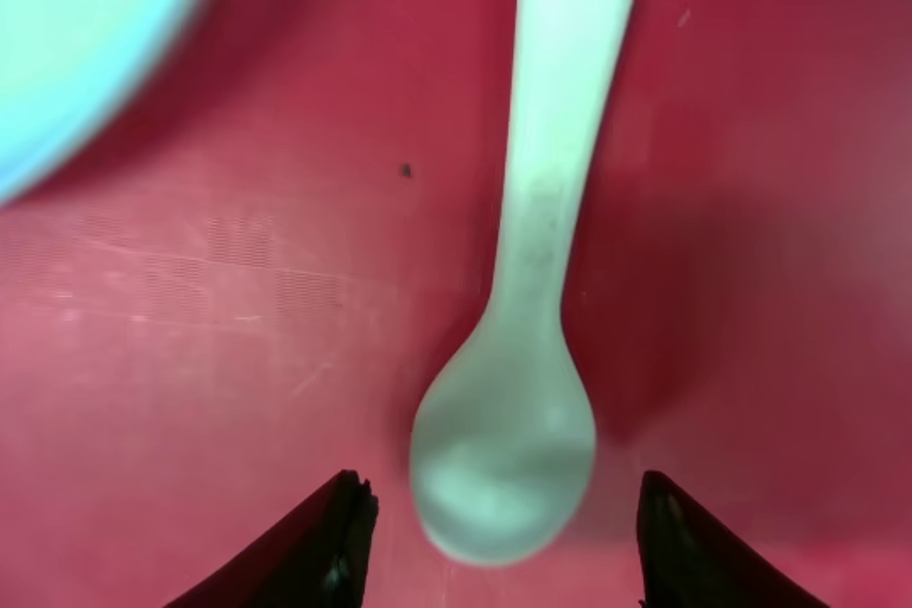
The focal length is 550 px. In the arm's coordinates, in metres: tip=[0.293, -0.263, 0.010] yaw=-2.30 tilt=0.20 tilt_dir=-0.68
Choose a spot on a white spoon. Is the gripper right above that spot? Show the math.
White spoon: at (502, 438)
Where the gripper would land: (501, 472)
Offset right in the image ≈ 0.000 m
Offset up in the image ≈ 0.007 m
Image right, in the arm's axes = (cos(yaw), sin(yaw)) = (cos(-2.30), sin(-2.30)) = (-0.666, -0.746)
Image up, in the arm's axes = (-sin(yaw), cos(yaw)) = (0.746, -0.666)
Move = offset right × image right + offset up × image up = 0.000 × (-0.666, -0.746) + 0.007 × (0.746, -0.666) = (0.005, -0.005) m
Target = tip + move = (0.293, -0.263) + (0.005, -0.005) = (0.298, -0.268) m
Length of the move = √(0.005² + (-0.005)²) = 0.007 m
Lined up (within 0.02 m)? 0.007 < 0.02, so yes
